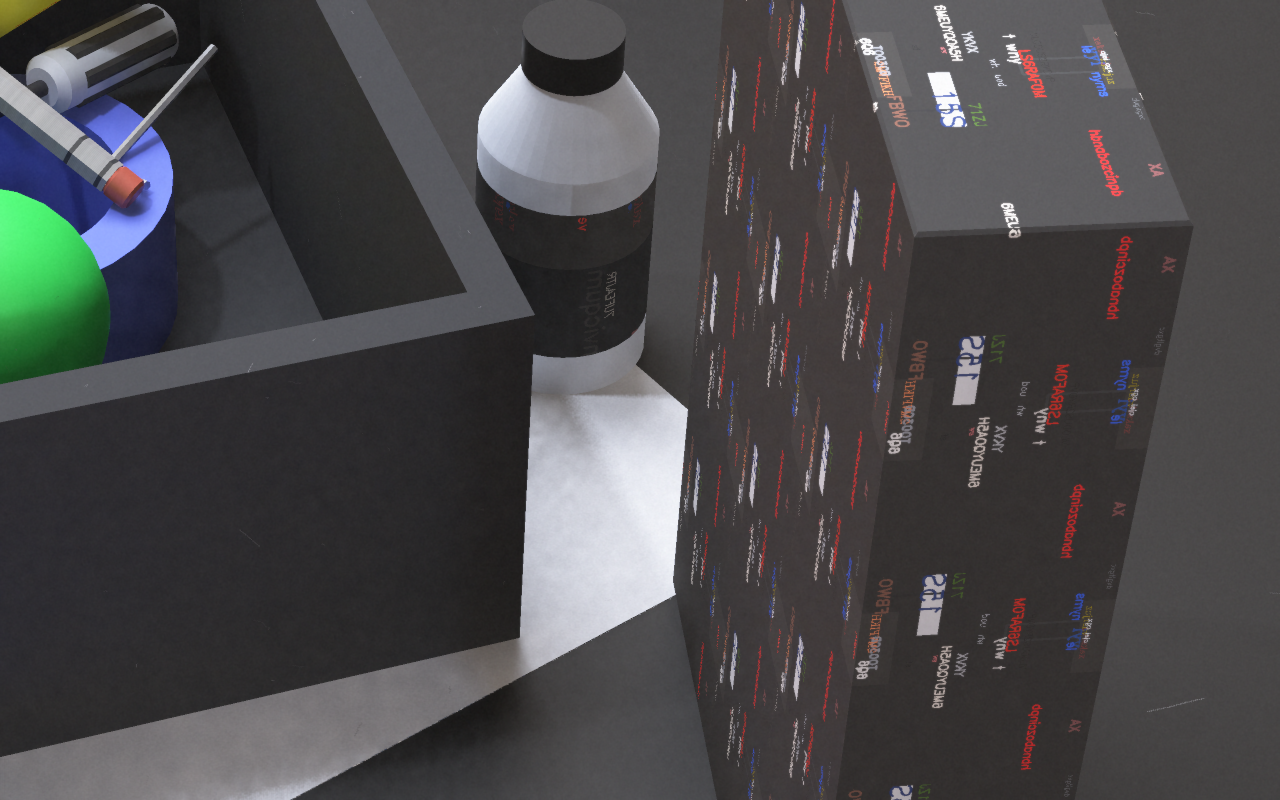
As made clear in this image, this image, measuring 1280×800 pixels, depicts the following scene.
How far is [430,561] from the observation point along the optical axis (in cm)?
95.4

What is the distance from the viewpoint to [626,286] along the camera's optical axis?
1.048m

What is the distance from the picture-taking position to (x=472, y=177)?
1.144 m

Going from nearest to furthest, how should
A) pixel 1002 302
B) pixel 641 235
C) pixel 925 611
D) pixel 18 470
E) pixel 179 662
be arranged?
pixel 1002 302 < pixel 925 611 < pixel 18 470 < pixel 179 662 < pixel 641 235

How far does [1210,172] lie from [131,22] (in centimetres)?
36.2

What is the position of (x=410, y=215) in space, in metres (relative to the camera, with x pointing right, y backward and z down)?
(-0.063, -0.953, -0.050)

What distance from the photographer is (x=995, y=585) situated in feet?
2.415

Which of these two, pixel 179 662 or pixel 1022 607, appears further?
pixel 179 662

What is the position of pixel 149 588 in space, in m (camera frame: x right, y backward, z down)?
(-0.130, -0.922, 0.050)

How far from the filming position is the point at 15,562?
0.898 metres

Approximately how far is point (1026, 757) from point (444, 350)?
21.0 cm

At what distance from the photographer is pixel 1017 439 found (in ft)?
2.323

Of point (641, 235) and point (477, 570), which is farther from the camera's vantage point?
point (641, 235)

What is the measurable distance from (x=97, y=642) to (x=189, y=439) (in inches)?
2.80

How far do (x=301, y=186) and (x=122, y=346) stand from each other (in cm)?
7.6

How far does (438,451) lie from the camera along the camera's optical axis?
928 millimetres

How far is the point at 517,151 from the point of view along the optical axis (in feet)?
3.326
